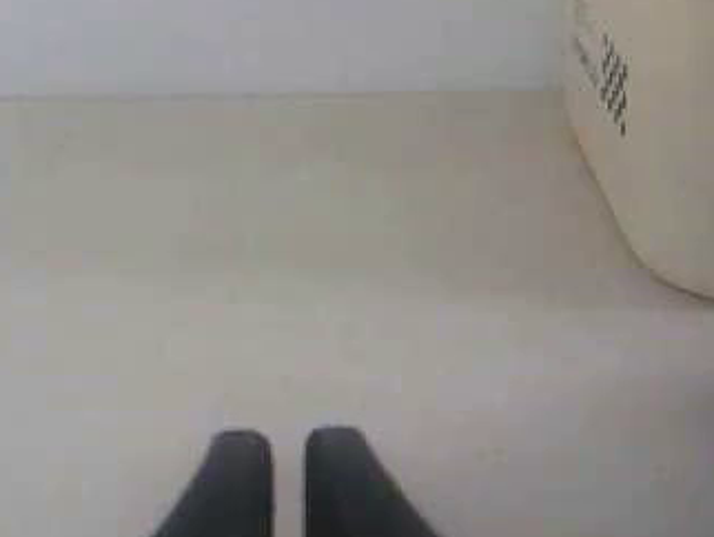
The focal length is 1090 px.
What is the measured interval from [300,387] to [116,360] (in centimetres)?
7.9

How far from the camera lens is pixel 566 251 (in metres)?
0.506

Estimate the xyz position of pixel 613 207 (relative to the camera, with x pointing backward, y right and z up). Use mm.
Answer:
(-511, 117, 28)

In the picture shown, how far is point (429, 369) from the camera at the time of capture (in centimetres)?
43.3

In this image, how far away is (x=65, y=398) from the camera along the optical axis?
423 millimetres

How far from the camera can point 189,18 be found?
0.647 m

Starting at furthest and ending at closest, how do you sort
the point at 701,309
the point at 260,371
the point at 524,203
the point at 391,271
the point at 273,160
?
the point at 273,160 → the point at 524,203 → the point at 391,271 → the point at 701,309 → the point at 260,371

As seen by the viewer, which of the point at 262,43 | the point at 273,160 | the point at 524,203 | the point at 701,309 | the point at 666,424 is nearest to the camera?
the point at 666,424

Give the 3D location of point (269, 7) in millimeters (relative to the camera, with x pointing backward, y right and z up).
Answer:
(-641, -52, 154)

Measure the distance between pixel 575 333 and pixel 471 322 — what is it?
0.138ft

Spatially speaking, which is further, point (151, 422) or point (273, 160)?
point (273, 160)

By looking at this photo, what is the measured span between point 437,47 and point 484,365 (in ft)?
0.905

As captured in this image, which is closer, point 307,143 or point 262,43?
point 307,143

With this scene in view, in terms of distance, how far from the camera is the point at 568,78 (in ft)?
1.963

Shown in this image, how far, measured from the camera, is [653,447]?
39.3cm

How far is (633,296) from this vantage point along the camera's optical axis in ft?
1.553

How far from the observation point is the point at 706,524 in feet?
1.184

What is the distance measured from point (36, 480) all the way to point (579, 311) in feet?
0.753

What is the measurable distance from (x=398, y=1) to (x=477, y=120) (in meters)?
0.084

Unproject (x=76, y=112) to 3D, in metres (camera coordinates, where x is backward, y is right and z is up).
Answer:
(-0.661, -0.172, 0.096)

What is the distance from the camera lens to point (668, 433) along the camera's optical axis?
1.308 ft

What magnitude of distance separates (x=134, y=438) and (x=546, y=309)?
0.593 ft

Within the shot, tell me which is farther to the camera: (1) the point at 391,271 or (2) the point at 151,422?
(1) the point at 391,271
